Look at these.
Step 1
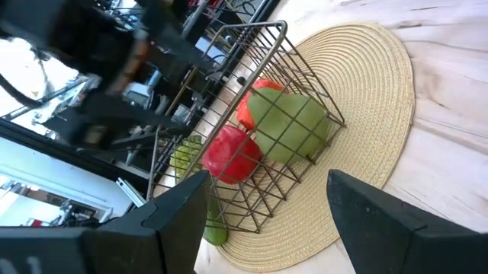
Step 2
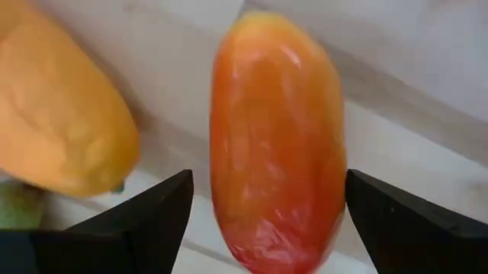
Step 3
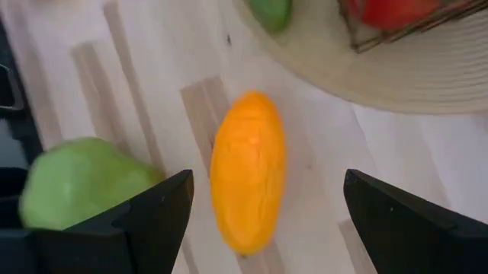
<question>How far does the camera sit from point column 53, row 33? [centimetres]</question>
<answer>24.2 centimeters</answer>
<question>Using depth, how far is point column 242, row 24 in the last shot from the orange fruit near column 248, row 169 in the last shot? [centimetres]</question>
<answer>13.4 centimeters</answer>
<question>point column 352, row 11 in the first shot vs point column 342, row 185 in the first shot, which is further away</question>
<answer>Point column 352, row 11 in the first shot</answer>
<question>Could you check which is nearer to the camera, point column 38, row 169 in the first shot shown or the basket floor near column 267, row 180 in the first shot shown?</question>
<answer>The basket floor near column 267, row 180 in the first shot shown</answer>
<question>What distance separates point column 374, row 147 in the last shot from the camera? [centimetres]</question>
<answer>20.1 centimeters</answer>
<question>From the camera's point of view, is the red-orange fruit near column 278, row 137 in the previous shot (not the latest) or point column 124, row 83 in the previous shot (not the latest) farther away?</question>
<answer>Point column 124, row 83 in the previous shot (not the latest)</answer>
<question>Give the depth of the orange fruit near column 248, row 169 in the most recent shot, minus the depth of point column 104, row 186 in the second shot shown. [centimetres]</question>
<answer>5.3 centimeters</answer>
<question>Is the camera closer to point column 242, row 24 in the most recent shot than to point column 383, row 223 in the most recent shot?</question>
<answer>No</answer>
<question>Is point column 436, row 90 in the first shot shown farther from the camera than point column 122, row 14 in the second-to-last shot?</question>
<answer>Yes</answer>
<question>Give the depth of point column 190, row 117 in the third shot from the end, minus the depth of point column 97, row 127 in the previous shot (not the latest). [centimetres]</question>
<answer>67.5 centimeters</answer>
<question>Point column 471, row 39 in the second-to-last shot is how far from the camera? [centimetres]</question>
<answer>11.4 centimeters</answer>
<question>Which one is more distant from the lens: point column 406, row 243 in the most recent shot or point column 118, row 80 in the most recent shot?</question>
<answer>Point column 118, row 80 in the most recent shot</answer>
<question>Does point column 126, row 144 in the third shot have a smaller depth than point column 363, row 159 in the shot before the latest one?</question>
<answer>No</answer>
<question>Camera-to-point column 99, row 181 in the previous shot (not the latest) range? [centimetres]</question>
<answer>10.5 centimeters</answer>
